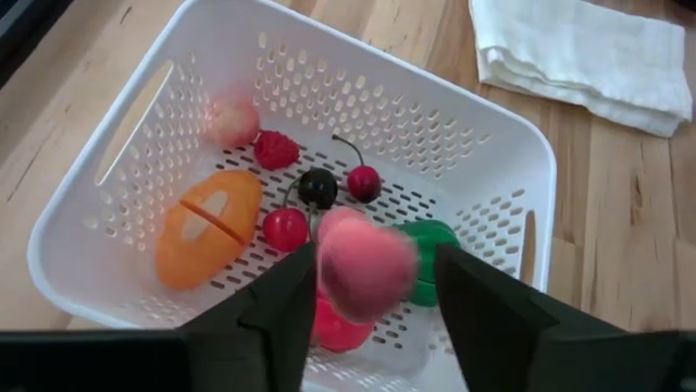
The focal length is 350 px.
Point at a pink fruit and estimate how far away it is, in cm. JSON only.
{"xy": [233, 121], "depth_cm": 20.5}
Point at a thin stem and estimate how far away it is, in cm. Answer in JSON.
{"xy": [337, 137], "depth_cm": 23.5}
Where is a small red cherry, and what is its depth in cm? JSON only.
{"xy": [363, 178], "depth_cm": 22.0}
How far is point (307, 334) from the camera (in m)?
0.089
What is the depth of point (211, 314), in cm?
6.2
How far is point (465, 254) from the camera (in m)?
0.096
